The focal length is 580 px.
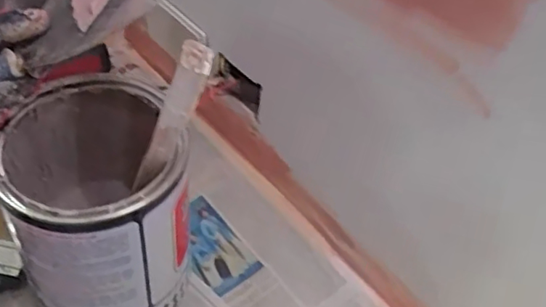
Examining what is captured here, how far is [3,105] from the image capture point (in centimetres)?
42.6

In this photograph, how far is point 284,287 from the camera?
624mm

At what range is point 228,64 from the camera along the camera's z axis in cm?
67.6

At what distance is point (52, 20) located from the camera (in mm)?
448

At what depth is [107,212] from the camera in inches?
16.57

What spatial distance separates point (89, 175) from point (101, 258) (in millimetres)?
191

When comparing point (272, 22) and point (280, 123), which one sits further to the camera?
point (280, 123)

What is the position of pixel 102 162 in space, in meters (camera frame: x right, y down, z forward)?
(-0.182, 0.009, 0.605)

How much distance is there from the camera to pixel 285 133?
64.5cm

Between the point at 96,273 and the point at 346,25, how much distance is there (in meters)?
0.29

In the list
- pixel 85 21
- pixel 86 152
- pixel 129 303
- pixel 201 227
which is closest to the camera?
pixel 85 21

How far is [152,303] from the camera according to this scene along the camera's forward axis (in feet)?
1.78

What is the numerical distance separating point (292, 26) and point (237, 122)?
216mm

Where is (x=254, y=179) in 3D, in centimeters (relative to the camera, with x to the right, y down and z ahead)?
(-2.4, 3.3, 72.5)

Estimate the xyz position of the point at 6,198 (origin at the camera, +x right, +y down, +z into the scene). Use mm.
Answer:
(-200, 34, 422)

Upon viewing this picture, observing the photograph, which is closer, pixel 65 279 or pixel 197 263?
pixel 65 279

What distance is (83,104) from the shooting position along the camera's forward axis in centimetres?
54.0

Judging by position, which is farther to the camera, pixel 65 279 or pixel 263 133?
pixel 263 133

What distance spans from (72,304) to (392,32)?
0.36 m

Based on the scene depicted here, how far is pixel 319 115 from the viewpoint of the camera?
23.02 inches

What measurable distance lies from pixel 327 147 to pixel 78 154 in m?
0.26

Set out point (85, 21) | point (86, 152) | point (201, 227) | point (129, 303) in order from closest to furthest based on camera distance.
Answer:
point (85, 21)
point (129, 303)
point (86, 152)
point (201, 227)

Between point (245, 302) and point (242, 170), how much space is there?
0.18m
